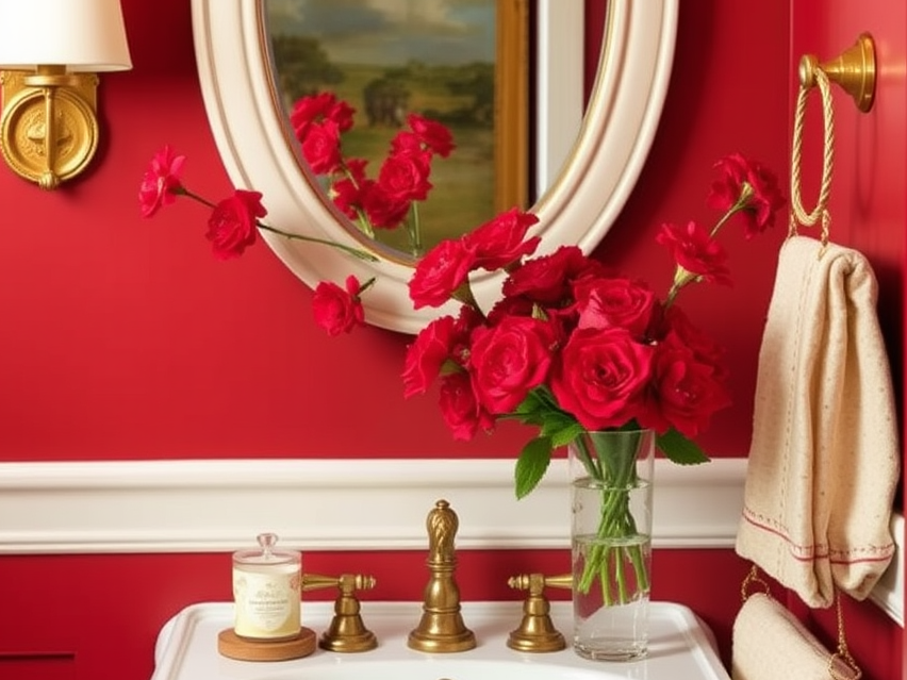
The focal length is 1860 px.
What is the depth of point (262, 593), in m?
2.055
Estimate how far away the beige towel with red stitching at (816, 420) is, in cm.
185.7
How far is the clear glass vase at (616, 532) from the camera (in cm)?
202.7
